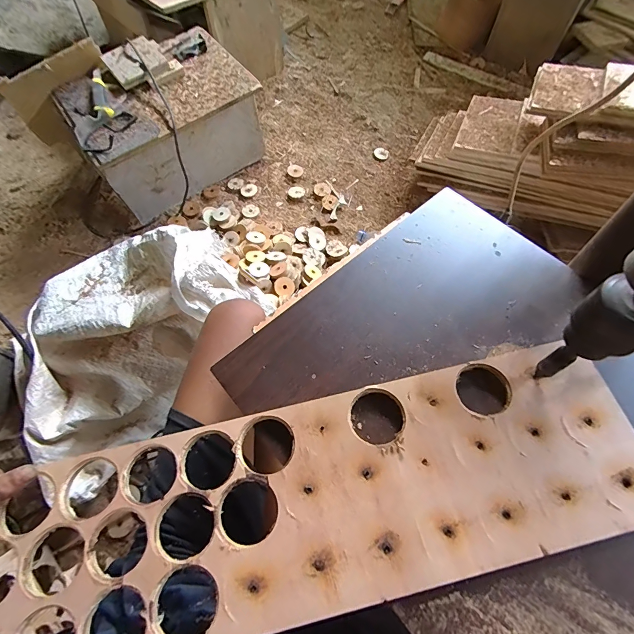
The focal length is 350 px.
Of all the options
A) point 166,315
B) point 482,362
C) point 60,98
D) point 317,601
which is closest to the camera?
point 317,601

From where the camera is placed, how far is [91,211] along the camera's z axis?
45.96 inches

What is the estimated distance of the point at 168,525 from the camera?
16.34 inches

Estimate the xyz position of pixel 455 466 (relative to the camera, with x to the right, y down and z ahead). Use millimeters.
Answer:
(136, 146, 343)

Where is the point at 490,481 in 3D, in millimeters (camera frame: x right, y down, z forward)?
(167, 158, 336)

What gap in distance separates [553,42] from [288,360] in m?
1.646

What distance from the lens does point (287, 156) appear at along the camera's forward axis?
123.3 centimetres

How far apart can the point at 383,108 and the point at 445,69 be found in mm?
344

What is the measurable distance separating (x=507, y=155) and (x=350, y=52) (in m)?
1.036

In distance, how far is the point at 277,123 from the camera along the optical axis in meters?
1.314

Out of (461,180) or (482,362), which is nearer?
(482,362)

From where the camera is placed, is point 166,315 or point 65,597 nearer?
point 65,597

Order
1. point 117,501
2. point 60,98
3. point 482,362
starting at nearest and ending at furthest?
point 117,501 → point 482,362 → point 60,98

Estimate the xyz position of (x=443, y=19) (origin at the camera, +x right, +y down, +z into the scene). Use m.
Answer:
(0.537, -1.267, 1.492)

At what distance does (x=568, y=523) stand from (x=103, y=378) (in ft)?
2.797

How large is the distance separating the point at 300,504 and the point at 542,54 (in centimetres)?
176.3

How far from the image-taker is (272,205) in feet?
3.682

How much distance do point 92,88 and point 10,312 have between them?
2.200 ft

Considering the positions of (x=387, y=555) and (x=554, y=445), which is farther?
(x=554, y=445)

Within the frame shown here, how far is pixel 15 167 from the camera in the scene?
130.9 cm

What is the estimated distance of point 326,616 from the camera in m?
0.292

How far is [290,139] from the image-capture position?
1.283m

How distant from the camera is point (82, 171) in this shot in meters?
1.272
